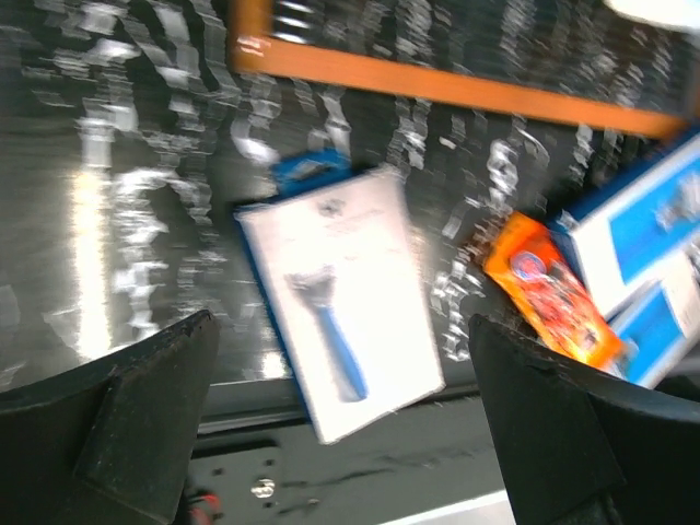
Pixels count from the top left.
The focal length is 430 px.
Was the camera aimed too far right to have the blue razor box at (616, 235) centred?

no

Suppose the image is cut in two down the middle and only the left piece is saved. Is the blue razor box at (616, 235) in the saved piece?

no

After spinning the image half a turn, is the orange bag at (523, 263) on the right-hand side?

no

